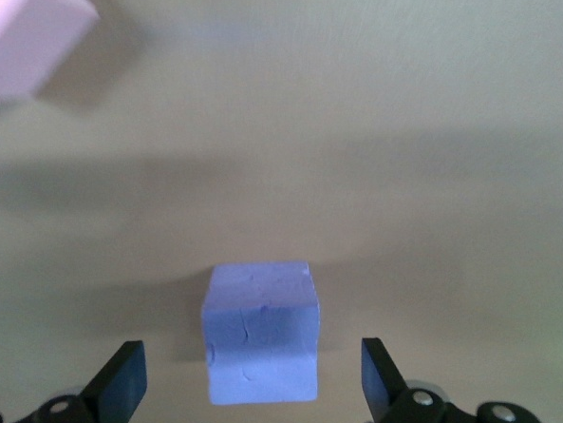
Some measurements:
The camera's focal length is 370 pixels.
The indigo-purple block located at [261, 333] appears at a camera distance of 0.176 m.
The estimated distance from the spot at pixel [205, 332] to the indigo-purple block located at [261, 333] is 0.027 m.
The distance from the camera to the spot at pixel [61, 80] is 0.194 m.
